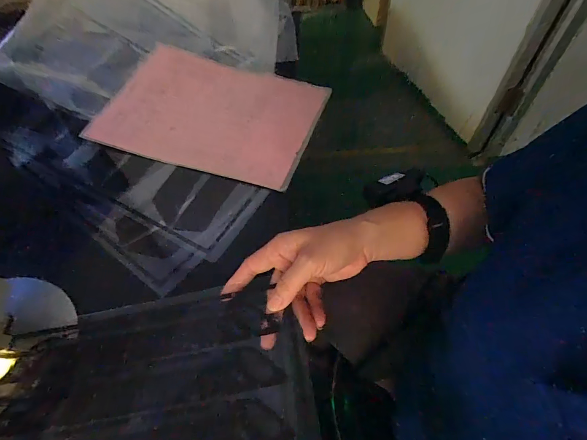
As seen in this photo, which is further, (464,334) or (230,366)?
(464,334)

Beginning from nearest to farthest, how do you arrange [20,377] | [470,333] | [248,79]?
[20,377]
[470,333]
[248,79]

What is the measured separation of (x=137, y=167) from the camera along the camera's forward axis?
436 millimetres

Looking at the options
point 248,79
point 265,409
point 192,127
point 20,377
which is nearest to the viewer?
point 265,409

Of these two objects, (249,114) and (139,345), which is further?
(249,114)

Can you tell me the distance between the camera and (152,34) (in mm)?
558

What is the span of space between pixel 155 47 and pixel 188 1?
12.7 centimetres

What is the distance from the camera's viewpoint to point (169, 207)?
0.395 meters

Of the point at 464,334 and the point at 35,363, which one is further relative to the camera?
the point at 464,334

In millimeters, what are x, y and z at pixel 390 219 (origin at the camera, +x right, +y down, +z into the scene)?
(95, 0, 321)

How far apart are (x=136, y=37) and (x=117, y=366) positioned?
0.522 meters

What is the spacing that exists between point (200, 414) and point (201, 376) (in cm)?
2.8

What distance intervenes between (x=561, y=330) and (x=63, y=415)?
45.3 centimetres

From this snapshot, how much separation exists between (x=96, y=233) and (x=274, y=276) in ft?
0.742

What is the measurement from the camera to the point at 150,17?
568 mm

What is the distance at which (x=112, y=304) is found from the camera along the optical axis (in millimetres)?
329

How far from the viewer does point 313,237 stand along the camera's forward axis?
297 mm

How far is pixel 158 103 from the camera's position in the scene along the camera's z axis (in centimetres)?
48.8

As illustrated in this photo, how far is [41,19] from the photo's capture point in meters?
0.500

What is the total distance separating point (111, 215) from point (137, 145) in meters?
0.115

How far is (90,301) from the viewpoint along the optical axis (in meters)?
0.333

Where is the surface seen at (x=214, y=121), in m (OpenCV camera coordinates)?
(-0.114, -0.141, 0.470)

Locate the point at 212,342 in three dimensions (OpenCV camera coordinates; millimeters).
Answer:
(-74, 112, 301)
